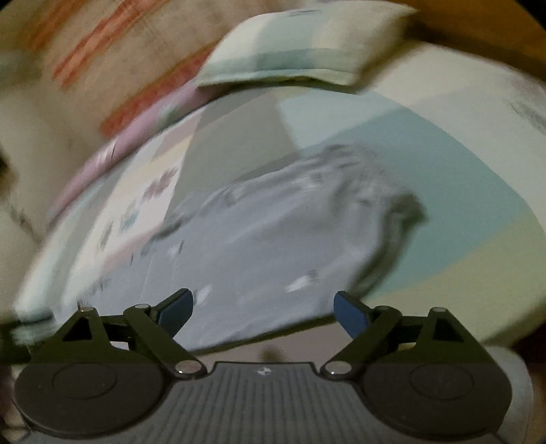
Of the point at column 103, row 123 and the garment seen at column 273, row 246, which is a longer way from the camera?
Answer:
The point at column 103, row 123 is further.
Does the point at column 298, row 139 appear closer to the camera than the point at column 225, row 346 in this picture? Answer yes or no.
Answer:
no
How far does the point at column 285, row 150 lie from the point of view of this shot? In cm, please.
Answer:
36 cm or so.
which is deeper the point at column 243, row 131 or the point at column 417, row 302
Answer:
That's the point at column 243, row 131.
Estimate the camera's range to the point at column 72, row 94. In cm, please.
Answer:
185 cm.
